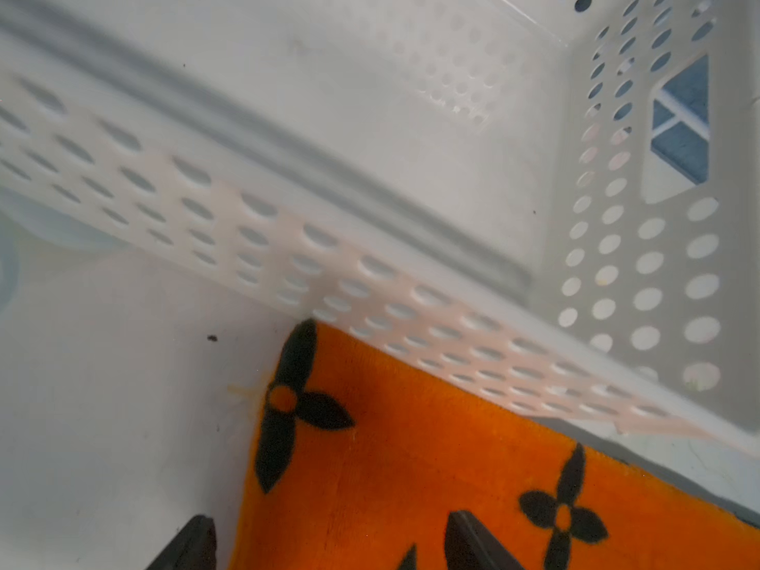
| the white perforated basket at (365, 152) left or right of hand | right |
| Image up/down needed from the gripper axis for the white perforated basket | up |
